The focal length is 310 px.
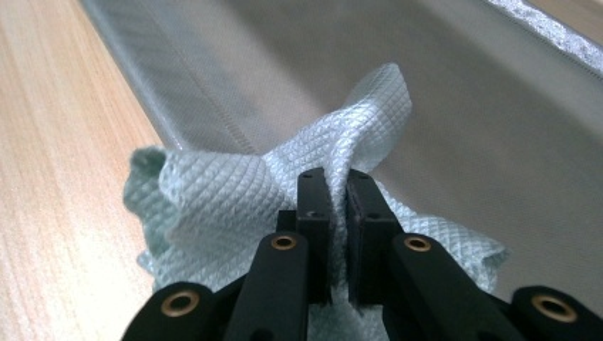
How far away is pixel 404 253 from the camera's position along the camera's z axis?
2.53 inches

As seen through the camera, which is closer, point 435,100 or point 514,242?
point 514,242

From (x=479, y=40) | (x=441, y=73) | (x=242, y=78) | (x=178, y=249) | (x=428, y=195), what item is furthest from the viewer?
(x=479, y=40)

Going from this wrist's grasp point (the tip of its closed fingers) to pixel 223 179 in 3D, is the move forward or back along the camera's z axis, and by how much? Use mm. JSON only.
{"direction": "back", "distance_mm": 19}

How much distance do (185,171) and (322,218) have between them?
4.4cm

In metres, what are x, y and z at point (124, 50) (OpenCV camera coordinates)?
(-0.089, -0.060, 0.154)

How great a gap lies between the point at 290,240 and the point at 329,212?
0.50 inches

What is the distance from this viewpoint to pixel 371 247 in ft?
0.241

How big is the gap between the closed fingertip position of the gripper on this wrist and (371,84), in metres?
0.046

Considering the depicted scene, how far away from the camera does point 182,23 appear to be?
0.561 ft

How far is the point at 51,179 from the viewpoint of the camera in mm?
114

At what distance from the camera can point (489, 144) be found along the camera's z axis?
0.152m

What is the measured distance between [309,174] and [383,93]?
43 mm

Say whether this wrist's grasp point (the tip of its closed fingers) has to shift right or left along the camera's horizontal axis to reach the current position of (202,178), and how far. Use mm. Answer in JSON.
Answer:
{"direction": "left", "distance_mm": 38}

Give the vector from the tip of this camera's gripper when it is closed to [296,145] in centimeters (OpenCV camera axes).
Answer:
(-1.1, -1.6, 0.1)

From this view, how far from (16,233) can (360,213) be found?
113 millimetres

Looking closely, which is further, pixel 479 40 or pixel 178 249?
pixel 479 40

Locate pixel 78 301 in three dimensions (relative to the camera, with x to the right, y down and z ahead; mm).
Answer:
(-68, 40, 94)

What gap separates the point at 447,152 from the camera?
0.477 ft

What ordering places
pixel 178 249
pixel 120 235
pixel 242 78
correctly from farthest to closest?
pixel 242 78 > pixel 120 235 > pixel 178 249

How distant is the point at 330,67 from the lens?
0.549 feet

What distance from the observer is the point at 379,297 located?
76 millimetres

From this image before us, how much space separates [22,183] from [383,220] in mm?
127

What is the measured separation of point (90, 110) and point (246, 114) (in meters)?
0.067

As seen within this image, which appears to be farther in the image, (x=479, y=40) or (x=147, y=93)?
(x=479, y=40)

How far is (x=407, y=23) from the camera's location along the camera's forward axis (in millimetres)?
200

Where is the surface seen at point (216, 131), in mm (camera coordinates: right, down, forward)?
(-37, -17, 136)
